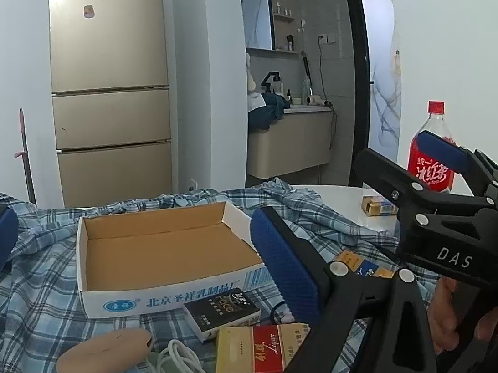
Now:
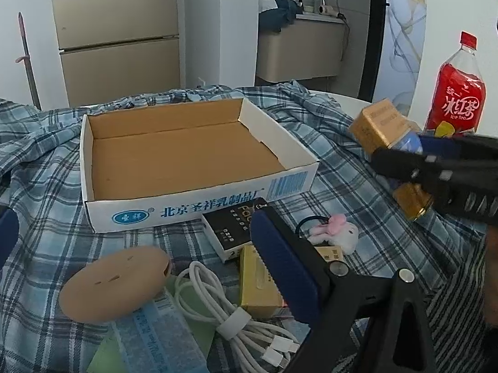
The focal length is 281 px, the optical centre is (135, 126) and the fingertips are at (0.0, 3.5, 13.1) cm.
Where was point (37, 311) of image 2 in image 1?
out of view
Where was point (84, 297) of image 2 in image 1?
[77, 363]
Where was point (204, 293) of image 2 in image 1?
[182, 365]
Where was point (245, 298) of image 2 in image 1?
[219, 369]
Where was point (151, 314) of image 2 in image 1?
out of view
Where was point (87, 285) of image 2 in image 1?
[79, 355]
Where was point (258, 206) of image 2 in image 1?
[234, 295]
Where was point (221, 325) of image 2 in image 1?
out of view
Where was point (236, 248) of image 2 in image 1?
[213, 330]
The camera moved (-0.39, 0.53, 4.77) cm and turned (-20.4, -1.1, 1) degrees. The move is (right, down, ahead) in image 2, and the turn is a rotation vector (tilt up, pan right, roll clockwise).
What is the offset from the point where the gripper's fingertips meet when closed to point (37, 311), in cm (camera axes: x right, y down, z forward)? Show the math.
Match in image 1: out of view, so can't triangulate
Depth ≈ 16.8 cm
Right of the camera ≈ -7.4 cm
Down from the camera ≈ 13.9 cm
Offset = (right, down, depth) − fingertips = (-7.4, 13.9, 16.8) − (0.0, 3.5, 13.1) = (-7.4, 10.4, 3.7) cm
Between the fingers? no
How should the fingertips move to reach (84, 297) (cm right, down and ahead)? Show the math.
Match in image 1: (77, 363)
Lens distortion: too large to triangulate
Depth ≈ 14.5 cm
Right of the camera ≈ -3.0 cm
Down from the camera ≈ 10.3 cm
Offset = (right, down, depth) − fingertips = (-3.0, 10.3, 14.5) − (0.0, 3.5, 13.1) = (-3.0, 6.8, 1.4) cm
Between the fingers? no
